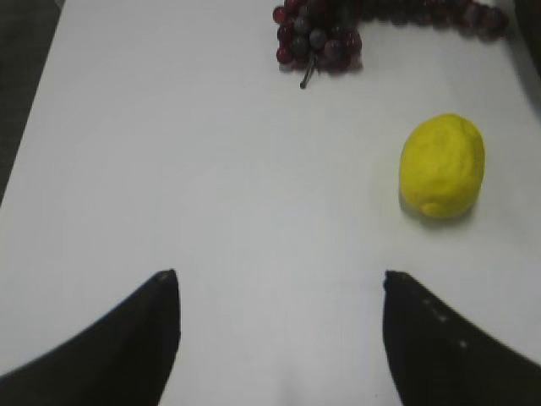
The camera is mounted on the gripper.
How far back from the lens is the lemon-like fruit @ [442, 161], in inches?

The camera is 11.7 inches from the lemon-like fruit @ [442, 161].

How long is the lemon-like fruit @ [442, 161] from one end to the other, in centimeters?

around 8.0 centimeters

